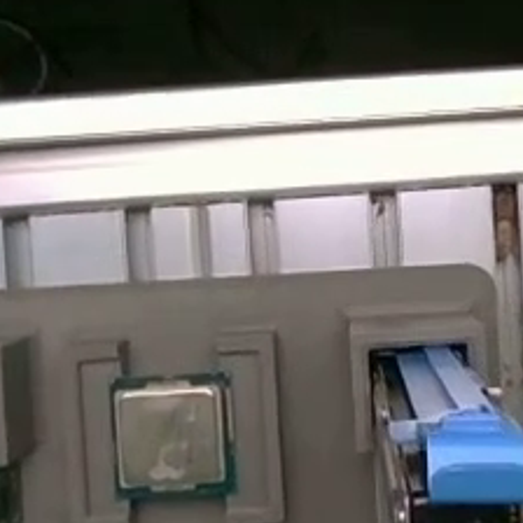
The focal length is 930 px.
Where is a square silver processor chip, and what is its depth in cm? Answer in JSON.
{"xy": [169, 423], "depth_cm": 27.9}
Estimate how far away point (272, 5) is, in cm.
111.8
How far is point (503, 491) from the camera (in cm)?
13.8
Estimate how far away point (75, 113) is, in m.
0.30
